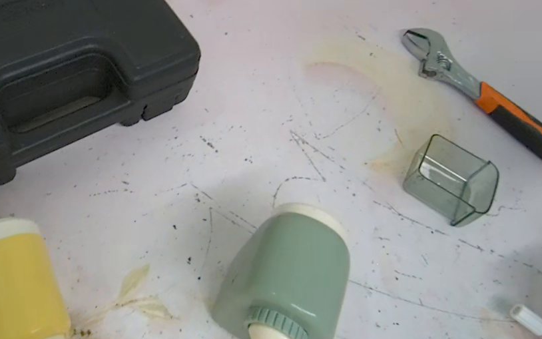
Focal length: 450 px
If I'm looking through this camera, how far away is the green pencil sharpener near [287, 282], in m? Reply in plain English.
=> Looking through the camera, the green pencil sharpener near [287, 282] is about 0.256 m away.
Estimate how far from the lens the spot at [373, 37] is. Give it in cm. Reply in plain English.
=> The spot at [373, 37] is at a depth of 51.7 cm.
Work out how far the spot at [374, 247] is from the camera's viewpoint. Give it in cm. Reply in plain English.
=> The distance between the lens and the spot at [374, 247] is 39.4 cm.
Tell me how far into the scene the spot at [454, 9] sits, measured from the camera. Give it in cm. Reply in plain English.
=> The distance from the camera to the spot at [454, 9] is 58.8 cm.
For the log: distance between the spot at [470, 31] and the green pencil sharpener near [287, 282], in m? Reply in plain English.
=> The distance of the spot at [470, 31] from the green pencil sharpener near [287, 282] is about 0.431 m.
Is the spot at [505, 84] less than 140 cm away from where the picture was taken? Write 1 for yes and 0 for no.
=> 1
